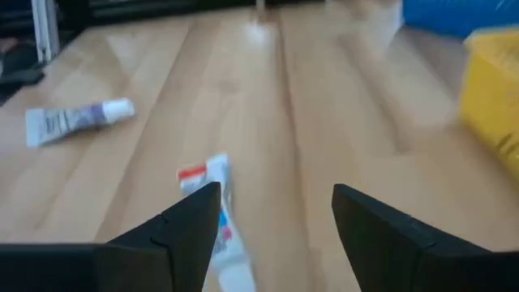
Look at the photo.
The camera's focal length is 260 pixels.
Sharing only one half of the picture, right or left, which half would mostly show the tube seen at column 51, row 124? Left.
Between the tube and the image centre, which has the larger pixel x-coordinate, the centre or the object? The centre.
